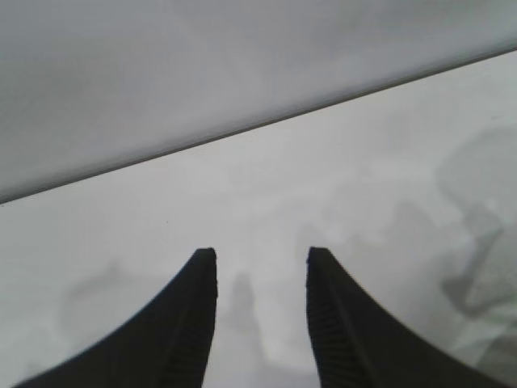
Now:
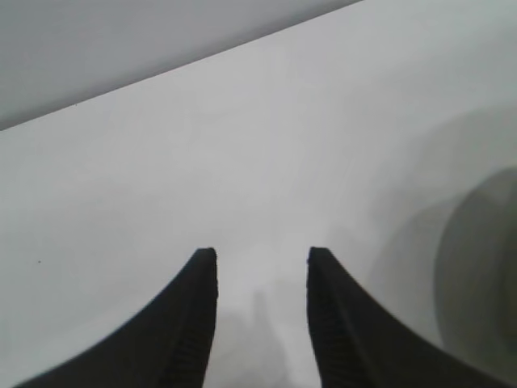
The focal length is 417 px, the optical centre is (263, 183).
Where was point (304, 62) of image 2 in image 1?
[305, 165]
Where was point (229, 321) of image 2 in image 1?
out of view
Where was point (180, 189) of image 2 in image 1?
hidden
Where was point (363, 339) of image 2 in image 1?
on the gripper
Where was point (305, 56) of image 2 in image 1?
[306, 157]
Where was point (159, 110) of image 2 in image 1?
[115, 218]
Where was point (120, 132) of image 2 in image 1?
[59, 247]
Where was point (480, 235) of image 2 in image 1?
out of view
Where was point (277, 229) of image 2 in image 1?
out of view
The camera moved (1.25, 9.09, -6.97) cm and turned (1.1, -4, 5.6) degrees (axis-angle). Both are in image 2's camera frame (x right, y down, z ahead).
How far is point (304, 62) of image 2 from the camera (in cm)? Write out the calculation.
In image 1: (305, 165)
Lens distortion: small
Without the rotation = (305, 165) rotated by (-1.1, 4, -5.6) degrees = (333, 167)
Shift in y = 167 − 62 = 105 px
Pixels from centre = 167 − 183 = -16 px
Depth = (focal length × move down − pixels from centre × move ahead) ÷ shift = (417 × 9.09 − (-16) × (-6.97)) ÷ 105 = (3790.53 − 111.52) ÷ 105 = 3679.01 ÷ 105 = 35.0 cm
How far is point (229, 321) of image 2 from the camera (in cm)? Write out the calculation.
In image 1: out of view, so can't triangulate
Estimated depth ≈ 26.3 cm
